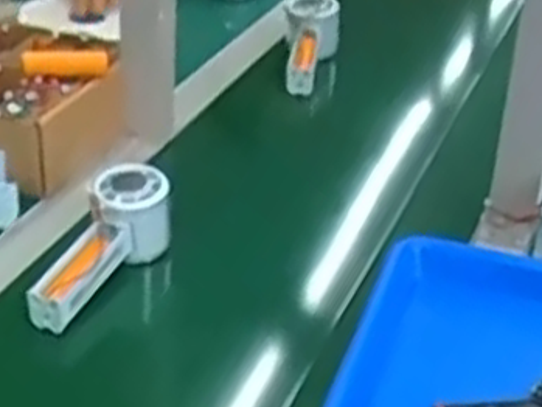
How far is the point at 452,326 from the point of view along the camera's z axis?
2.671ft

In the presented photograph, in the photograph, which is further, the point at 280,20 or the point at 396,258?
the point at 280,20

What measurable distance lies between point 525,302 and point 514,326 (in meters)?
0.02

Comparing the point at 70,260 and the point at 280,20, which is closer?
the point at 70,260

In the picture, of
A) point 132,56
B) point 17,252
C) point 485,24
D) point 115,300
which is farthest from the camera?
point 485,24

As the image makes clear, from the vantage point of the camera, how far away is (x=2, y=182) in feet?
2.80

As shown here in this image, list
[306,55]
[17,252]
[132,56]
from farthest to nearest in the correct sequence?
[306,55]
[132,56]
[17,252]

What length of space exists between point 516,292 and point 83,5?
63.2cm

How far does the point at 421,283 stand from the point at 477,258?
0.05m

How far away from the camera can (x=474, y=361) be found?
0.81m

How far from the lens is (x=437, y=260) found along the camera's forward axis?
2.691 feet

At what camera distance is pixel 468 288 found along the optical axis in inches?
32.16

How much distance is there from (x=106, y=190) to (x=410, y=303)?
0.24 meters

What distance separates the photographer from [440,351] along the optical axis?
808mm

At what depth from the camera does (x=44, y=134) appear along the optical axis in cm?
89.3

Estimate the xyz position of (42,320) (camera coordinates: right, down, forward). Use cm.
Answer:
(-15.9, 8.1, 75.9)

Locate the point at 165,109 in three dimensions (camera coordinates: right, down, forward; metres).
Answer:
(-0.098, -0.087, 1.010)

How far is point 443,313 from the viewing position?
2.672ft

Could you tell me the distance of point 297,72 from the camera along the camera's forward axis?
3.646ft

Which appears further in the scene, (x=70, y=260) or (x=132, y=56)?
(x=132, y=56)

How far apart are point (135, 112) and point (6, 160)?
0.15m

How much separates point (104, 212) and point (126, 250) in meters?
0.04

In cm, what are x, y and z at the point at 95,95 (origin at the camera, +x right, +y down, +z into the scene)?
(-15.2, -9.3, 94.0)
